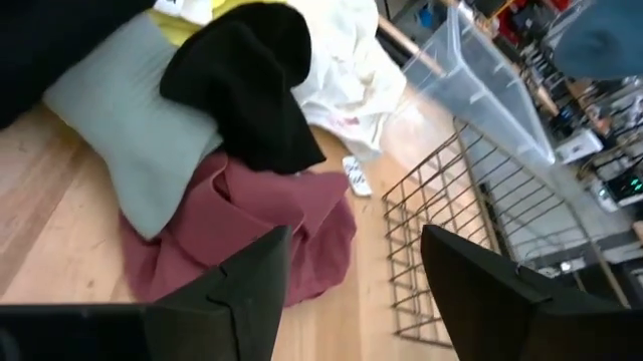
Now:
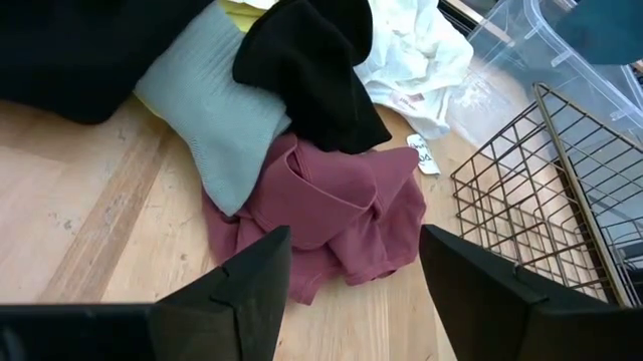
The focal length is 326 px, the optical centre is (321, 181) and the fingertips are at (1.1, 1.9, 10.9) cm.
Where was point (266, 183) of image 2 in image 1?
[190, 205]
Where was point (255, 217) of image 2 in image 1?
[178, 239]
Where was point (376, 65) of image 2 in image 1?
[314, 88]
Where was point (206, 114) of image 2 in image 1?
[127, 129]
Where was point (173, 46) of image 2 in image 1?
[92, 55]
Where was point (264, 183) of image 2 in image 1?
[188, 204]
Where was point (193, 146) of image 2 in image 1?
[110, 164]
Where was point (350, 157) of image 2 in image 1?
[280, 180]
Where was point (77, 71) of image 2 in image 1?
out of view
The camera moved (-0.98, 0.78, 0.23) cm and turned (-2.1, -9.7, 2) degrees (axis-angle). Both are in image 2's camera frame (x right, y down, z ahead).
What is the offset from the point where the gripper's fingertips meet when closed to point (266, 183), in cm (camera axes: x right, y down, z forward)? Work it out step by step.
Same point in image 1: (190, 205)
Lens distortion: small
With the camera's turn undone = (190, 205) rotated by (2.1, 9.7, -2) degrees = (251, 195)
Shift in x = 251 - 266 = -15 px
Pixels from centre = 251 - 321 = -70 px
Depth = (focal length * move right - pixels from centre * move ahead) / shift = (326 * (-0.98) - (-70) * 0.23) / (-15) = (-319.48 - (-16.1)) / (-15) = -303.38 / (-15) = 20.2 cm
Right of the camera = (x - centre x) * depth / focal length = (266 - 321) * 20.2 / 326 = -3.4 cm
Down from the camera = (y - centre y) * depth / focal length = (183 - 181) * 20.2 / 326 = 0.1 cm
From the fingertips = (right, down, depth) - fingertips = (-3.4, 0.1, 20.2) - (1.1, 1.9, 10.9) = (-4.5, -1.8, 9.3) cm
Between the fingers? no
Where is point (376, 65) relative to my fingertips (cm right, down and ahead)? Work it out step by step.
Same point in image 1: (314, 88)
Lens distortion: small
With the camera's turn undone = (314, 88) rotated by (2.1, 9.7, -2) degrees = (366, 73)
Shift in x = 366 - 376 = -10 px
Pixels from centre = 366 - 321 = 45 px
Depth = (focal length * move right - pixels from centre * move ahead) / shift = (326 * (-0.98) - 45 * 0.23) / (-10) = (-319.48 - 10.35) / (-10) = -329.83 / (-10) = 33.0 cm
Right of the camera = (x - centre x) * depth / focal length = (376 - 321) * 33.0 / 326 = 5.6 cm
Down from the camera = (y - centre y) * depth / focal length = (65 - 181) * 33.0 / 326 = -11.7 cm
From the fingertips = (right, down, depth) - fingertips = (5.6, -11.7, 33.0) - (1.1, 1.9, 10.9) = (4.5, -13.6, 22.1) cm
Between the fingers? no
